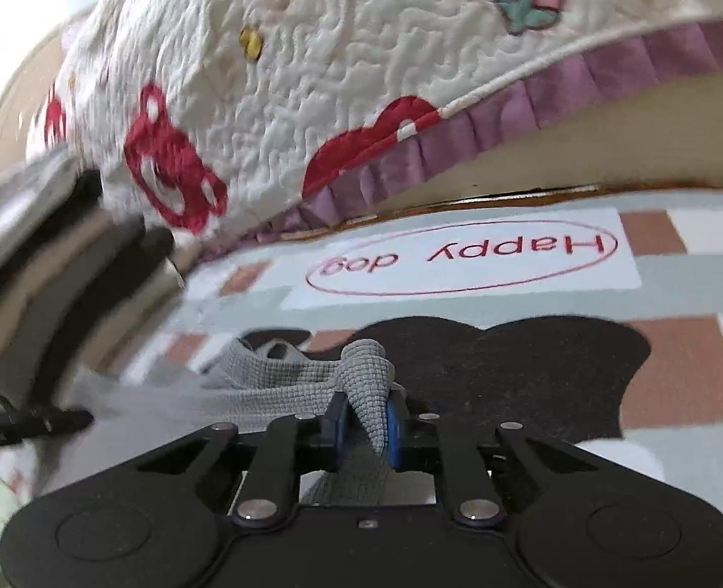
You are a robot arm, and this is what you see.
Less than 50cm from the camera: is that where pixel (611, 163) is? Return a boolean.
true
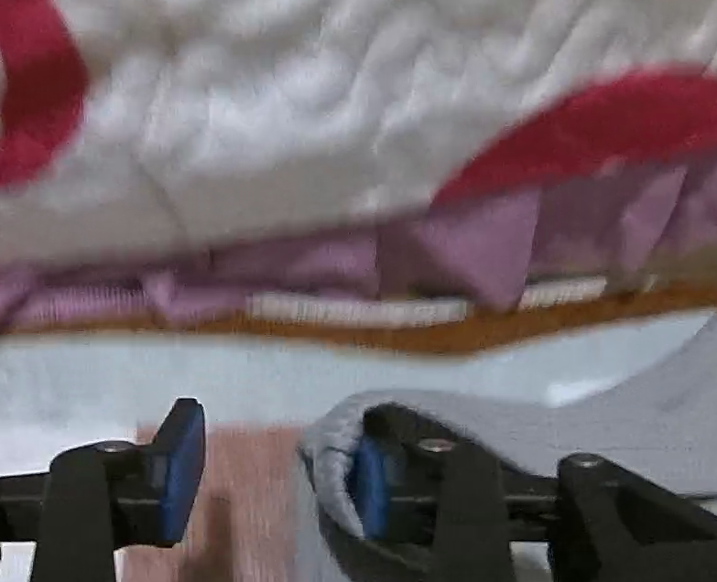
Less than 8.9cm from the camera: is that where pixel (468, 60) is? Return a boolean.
false
